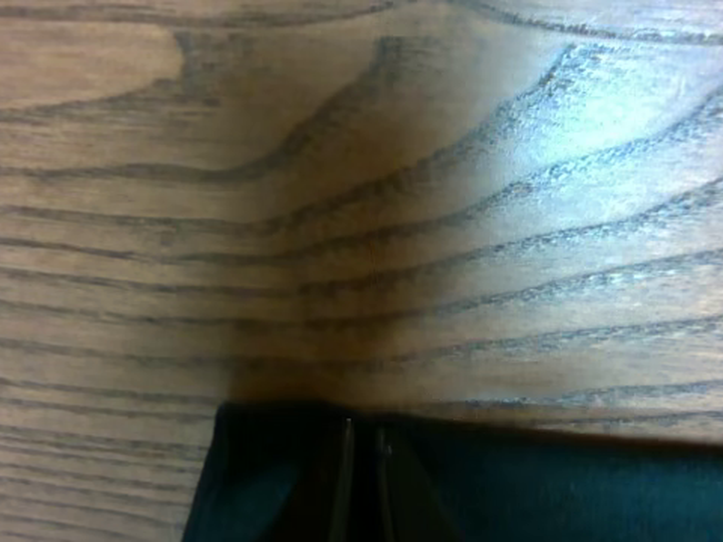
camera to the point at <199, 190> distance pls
0.092 m
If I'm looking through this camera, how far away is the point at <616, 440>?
0.092 m
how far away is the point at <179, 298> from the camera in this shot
0.097 m
